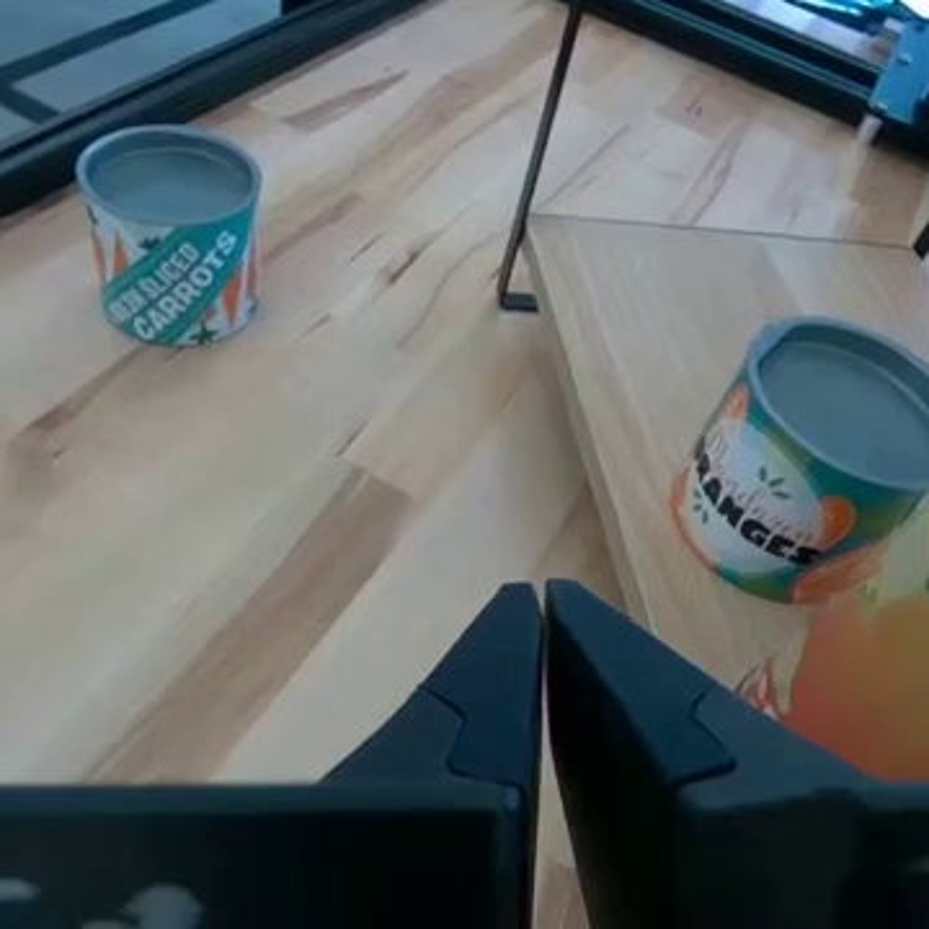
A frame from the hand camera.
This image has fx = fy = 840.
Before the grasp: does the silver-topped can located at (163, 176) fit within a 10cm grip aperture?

yes

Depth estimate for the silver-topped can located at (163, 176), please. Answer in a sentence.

Relative to the camera, the silver-topped can located at (163, 176) sits at a depth of 31.4cm.

